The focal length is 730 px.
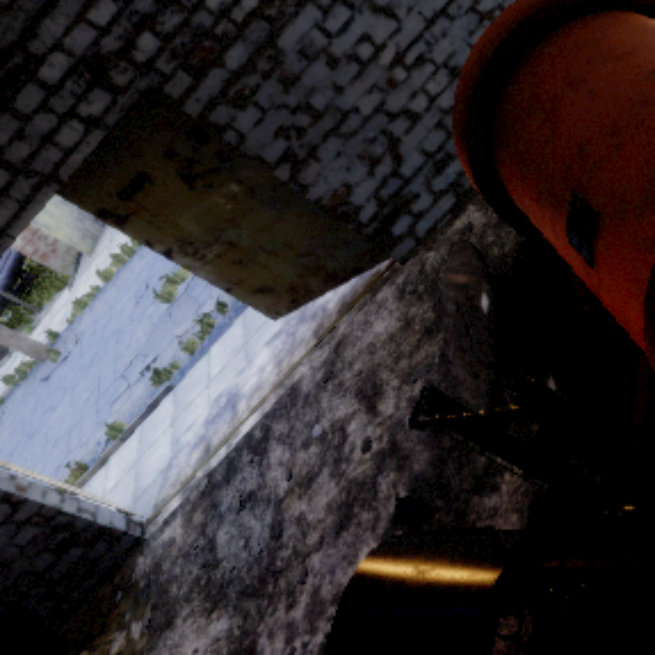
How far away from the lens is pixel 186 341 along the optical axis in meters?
16.0

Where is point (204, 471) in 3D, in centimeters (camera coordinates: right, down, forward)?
(-164, 196, 1154)

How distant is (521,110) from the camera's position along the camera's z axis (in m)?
5.42

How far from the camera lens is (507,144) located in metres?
5.68

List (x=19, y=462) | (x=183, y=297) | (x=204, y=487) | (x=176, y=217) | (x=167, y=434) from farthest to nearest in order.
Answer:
(x=19, y=462)
(x=183, y=297)
(x=167, y=434)
(x=204, y=487)
(x=176, y=217)

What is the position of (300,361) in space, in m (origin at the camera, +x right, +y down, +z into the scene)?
(-0.32, 0.43, 10.87)

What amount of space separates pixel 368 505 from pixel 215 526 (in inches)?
123

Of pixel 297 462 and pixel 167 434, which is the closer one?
pixel 297 462

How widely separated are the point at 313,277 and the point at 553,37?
19.9 ft

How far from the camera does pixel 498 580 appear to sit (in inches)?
134

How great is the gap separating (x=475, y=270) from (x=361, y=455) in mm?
3262

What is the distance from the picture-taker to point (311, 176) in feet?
29.5

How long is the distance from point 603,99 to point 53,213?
81.5 ft

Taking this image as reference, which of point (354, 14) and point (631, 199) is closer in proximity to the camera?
point (631, 199)

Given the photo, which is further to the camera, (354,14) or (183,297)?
(183,297)

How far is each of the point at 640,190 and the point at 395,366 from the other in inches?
206

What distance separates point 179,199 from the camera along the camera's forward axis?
397 inches

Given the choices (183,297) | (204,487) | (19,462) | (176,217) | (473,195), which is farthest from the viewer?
(19,462)

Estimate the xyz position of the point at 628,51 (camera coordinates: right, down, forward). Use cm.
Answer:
(212, -195, 468)

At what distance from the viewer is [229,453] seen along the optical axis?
11.2 metres

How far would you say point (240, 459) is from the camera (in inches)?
427

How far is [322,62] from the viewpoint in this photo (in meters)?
8.21

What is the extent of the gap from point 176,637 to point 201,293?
26.8 feet
